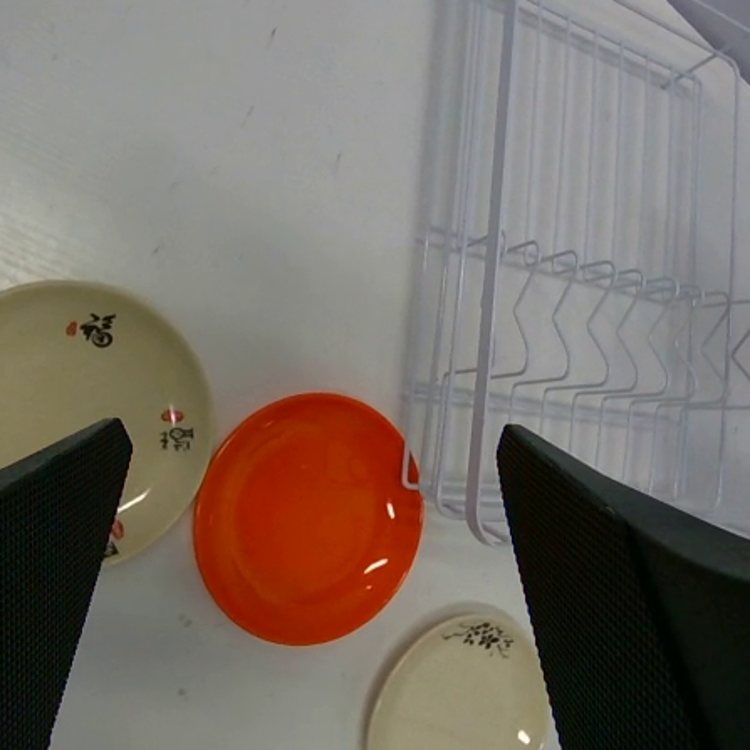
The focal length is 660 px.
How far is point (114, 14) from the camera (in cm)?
36.6
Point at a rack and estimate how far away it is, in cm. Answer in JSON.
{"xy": [626, 210], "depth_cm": 53.5}
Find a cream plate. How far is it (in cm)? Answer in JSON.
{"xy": [47, 358], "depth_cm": 34.2}
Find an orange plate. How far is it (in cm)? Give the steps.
Position in the image: (309, 522)
Opposite edges: (269, 406), (343, 634)
Apparent span = √((343 - 269)² + (634 - 406)²) = 240 px
Physical span ≈ 14.8 cm
Depth = focal length × physical span / apparent span = 660 × 14.8 / 240 = 40.7 cm
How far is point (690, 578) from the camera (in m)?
0.07
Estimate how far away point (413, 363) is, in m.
0.44
